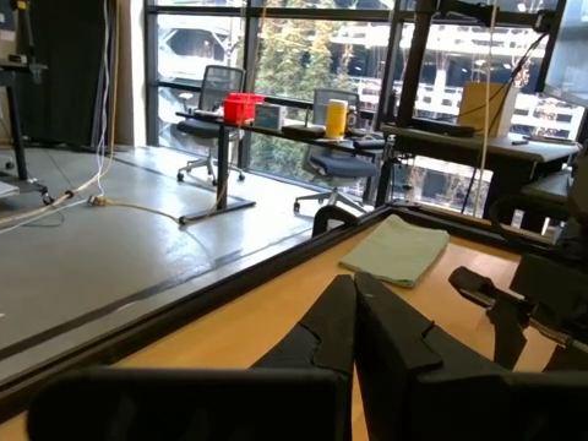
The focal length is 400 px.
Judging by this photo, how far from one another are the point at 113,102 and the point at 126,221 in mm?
1924

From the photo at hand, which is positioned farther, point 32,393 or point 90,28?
point 90,28

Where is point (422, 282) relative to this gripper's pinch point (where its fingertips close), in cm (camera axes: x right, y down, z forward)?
(15.5, 6.2, 41.0)

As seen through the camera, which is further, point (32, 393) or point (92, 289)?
point (92, 289)

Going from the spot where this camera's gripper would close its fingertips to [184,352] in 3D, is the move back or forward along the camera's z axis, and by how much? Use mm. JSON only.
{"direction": "forward", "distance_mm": 245}

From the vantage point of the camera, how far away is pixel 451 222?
2.469ft

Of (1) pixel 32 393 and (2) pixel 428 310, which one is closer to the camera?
(1) pixel 32 393

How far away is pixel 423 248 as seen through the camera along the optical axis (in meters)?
0.614

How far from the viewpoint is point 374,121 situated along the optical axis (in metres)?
3.130

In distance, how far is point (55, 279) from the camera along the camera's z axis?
5.793 feet

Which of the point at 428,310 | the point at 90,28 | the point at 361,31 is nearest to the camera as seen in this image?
the point at 428,310

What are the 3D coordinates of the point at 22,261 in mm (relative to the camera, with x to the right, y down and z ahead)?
(-1249, 190, 1890)

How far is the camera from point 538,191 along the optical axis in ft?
2.960

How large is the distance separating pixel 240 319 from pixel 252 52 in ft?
11.441

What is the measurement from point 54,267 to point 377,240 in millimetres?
1752

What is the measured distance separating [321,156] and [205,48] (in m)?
1.931

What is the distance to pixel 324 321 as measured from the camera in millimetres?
74

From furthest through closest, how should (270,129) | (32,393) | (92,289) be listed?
(270,129)
(92,289)
(32,393)

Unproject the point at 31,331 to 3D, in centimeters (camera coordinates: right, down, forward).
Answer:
(-92.8, 39.3, 144.5)

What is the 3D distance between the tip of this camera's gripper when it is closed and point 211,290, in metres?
0.341

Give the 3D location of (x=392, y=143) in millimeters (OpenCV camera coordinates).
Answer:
(310, -239, 1224)

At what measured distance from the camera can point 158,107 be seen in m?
4.083

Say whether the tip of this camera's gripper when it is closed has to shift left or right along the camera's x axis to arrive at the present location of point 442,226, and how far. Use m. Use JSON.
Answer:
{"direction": "right", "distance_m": 0.266}

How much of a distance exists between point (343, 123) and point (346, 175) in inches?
17.53

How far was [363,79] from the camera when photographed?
310.5 centimetres

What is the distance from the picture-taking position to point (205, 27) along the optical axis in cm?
364.5

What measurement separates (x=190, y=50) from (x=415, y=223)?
362.2 centimetres
